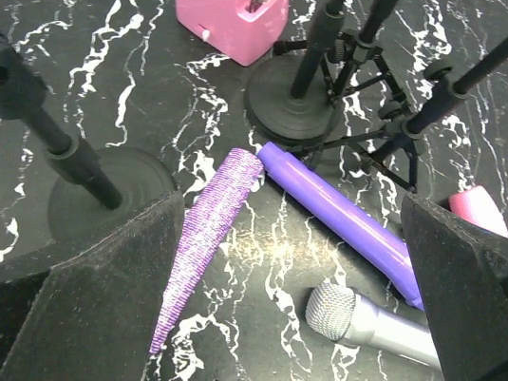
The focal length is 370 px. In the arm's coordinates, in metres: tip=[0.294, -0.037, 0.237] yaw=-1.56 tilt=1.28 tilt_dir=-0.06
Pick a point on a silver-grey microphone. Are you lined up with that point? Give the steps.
Silver-grey microphone: pixel (343, 314)
Going straight down, the gripper lands at: (240, 264)
Gap right in the image ≈ 0.084 m
Gap up in the image ≈ -0.043 m
Image right, in the arm's axes = (cos(yaw), sin(yaw)) = (cos(-1.56), sin(-1.56)) = (0.011, -1.000)
Image up, in the arm's axes = (-sin(yaw), cos(yaw)) = (1.000, 0.011)
Move = gap right × image right + gap up × image up = 0.084 × (0.011, -1.000) + (-0.043) × (1.000, 0.011) = (-0.042, -0.084) m
Goal = tip + move = (0.294, -0.037) + (-0.042, -0.084) = (0.252, -0.121) m
Distance to move = √((-0.042)² + (-0.084)²) = 0.094 m
Lined up (within 0.02 m)? 0.094 ≥ 0.02, so no
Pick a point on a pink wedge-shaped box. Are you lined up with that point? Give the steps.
Pink wedge-shaped box: pixel (216, 8)
Going straight down, the gripper lands at: (240, 264)
Gap right in the image ≈ -0.047 m
Gap up in the image ≈ 0.245 m
Image right, in the arm's axes = (cos(yaw), sin(yaw)) = (cos(-1.56), sin(-1.56)) = (0.011, -1.000)
Image up, in the arm's axes = (-sin(yaw), cos(yaw)) = (1.000, 0.011)
Move = gap right × image right + gap up × image up = -0.047 × (0.011, -1.000) + 0.245 × (1.000, 0.011) = (0.244, 0.050) m
Goal = tip + move = (0.294, -0.037) + (0.244, 0.050) = (0.538, 0.013) m
Distance to move = √(0.244² + 0.050²) = 0.249 m
Lined up (within 0.02 m)? 0.249 ≥ 0.02, so no
